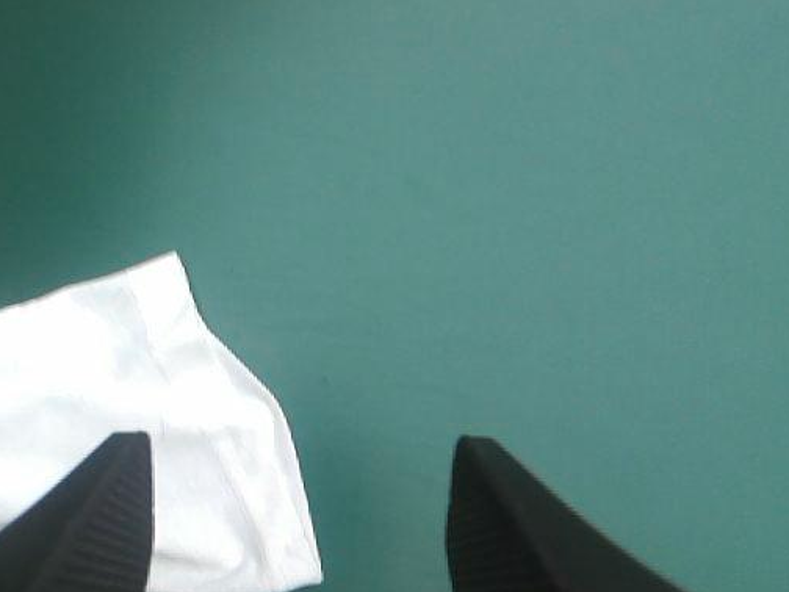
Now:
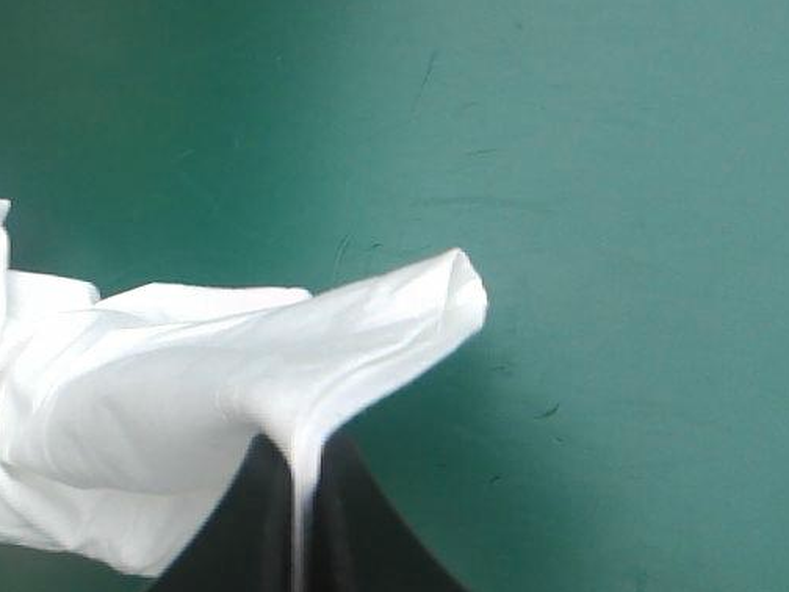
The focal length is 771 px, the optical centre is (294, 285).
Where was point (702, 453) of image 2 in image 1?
out of view
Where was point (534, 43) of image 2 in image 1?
[334, 398]
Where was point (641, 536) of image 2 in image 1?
out of view
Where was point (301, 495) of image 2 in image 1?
moved
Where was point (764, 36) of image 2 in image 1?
[519, 405]
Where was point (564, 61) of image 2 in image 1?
[360, 418]
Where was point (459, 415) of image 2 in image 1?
out of view
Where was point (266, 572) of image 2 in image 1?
on the gripper
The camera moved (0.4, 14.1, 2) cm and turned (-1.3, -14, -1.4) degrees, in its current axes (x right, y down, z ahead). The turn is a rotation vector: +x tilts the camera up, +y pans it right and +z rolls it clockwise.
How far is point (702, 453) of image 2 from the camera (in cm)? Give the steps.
In image 1: out of view, so can't triangulate
Depth: about 26.8 cm
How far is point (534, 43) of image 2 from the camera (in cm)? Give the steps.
In image 1: (334, 398)
Lens distortion: small
With the camera's turn undone = (334, 398) rotated by (1.3, 14, 1.4) degrees = (526, 388)
Parallax in y = 388 - 43 = 345 px
Pixels from centre = 388 - 285 = 103 px
Depth = (focal length * move down - pixels from centre * move ahead) / parallax = (771 * 14.1 - 103 * 2) / 345 = (10871.1 - 206) / 345 = 10665.1 / 345 = 30.9 cm
